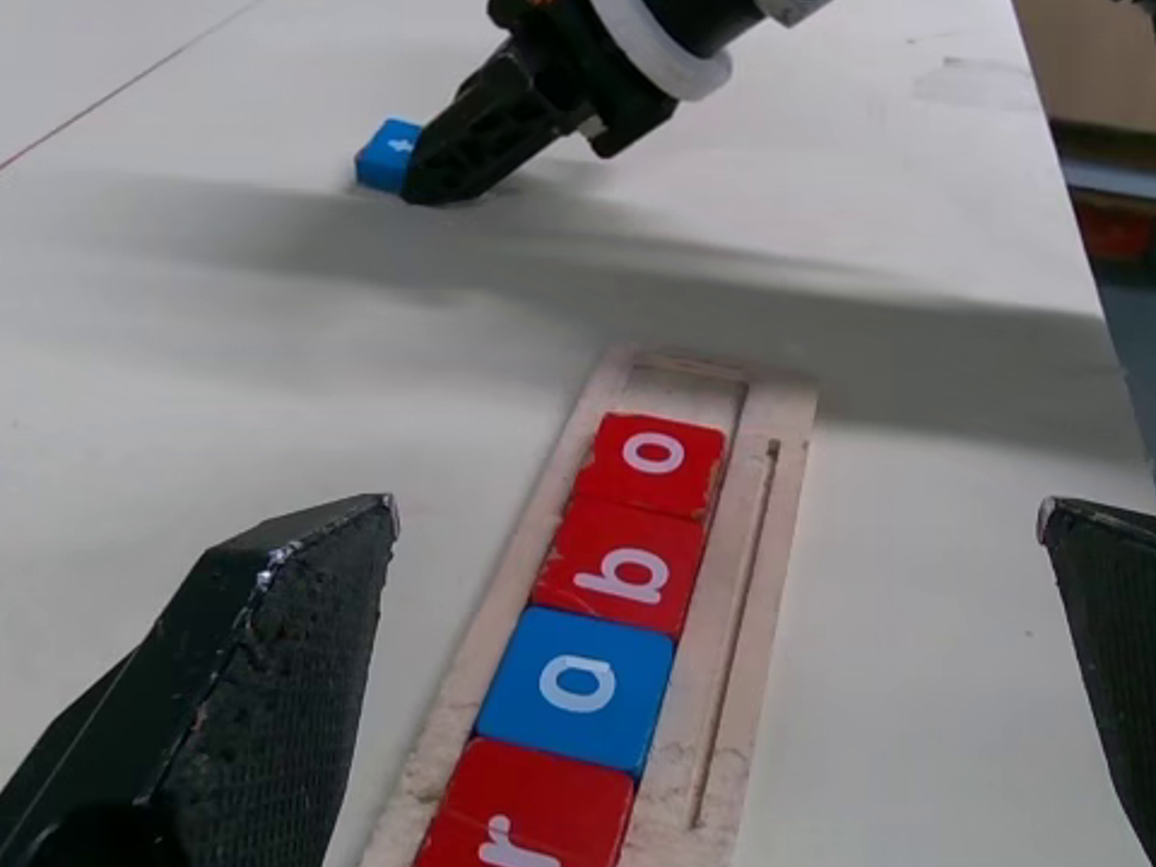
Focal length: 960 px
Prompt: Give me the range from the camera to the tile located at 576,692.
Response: 182 millimetres, roughly.

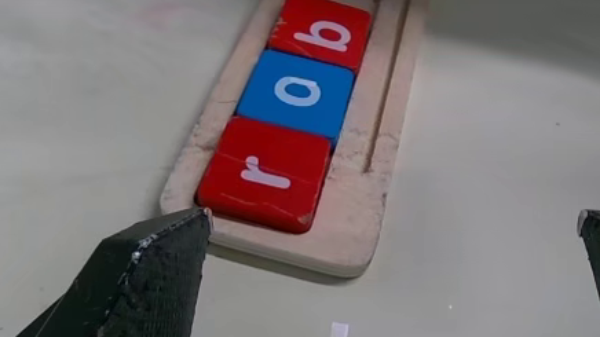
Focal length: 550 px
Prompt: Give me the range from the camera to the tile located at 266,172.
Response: 156 millimetres, roughly.

